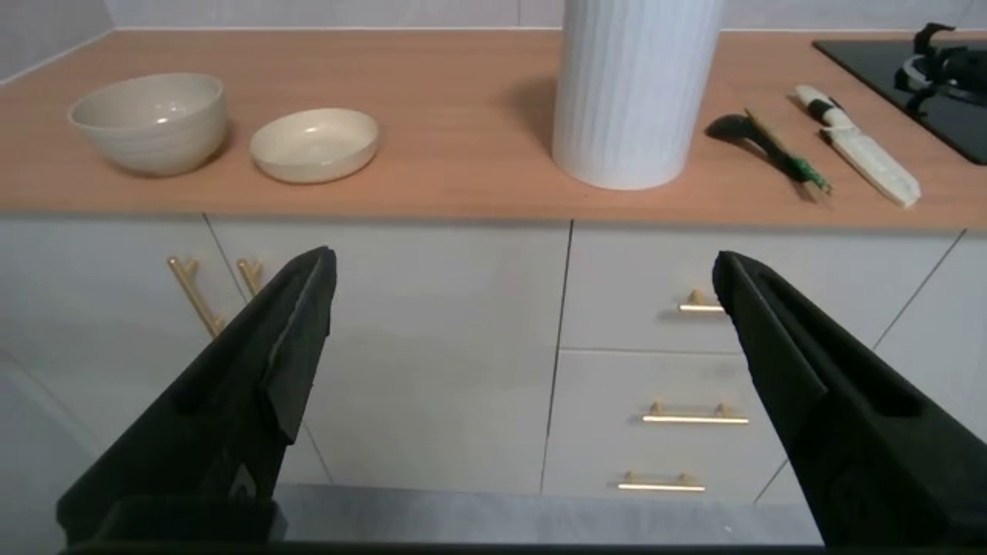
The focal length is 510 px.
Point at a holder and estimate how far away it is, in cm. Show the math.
Location: (636, 85)
Opposite edges: (557, 85), (703, 97)
Span in pixels = sqrt((703 - 557)**2 + (97 - 85)**2) = 146 px
Actual span ~ 13.2 cm
Depth = focal length * actual span / span in pixels = 510 * 13.2 / 146 = 46.1 cm
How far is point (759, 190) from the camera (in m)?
0.504
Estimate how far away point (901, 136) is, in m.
0.595
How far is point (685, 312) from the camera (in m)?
0.592
